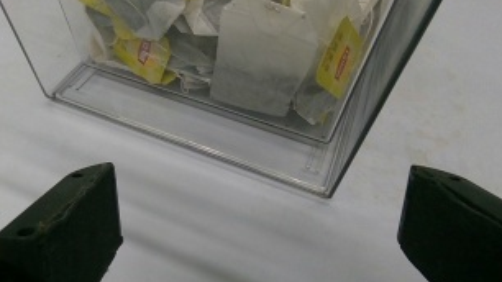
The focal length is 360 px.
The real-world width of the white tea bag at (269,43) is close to 0.038 meters.
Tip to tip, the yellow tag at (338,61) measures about 0.026 meters.
